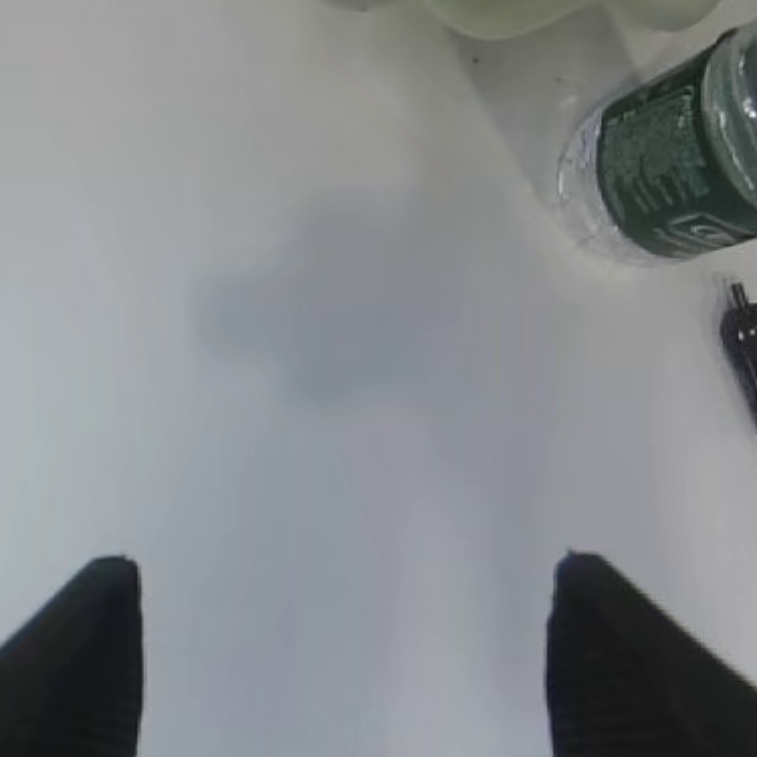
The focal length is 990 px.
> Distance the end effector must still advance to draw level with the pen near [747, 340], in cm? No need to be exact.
24
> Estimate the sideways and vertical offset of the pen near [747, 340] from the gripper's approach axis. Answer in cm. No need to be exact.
right: 15, down: 5
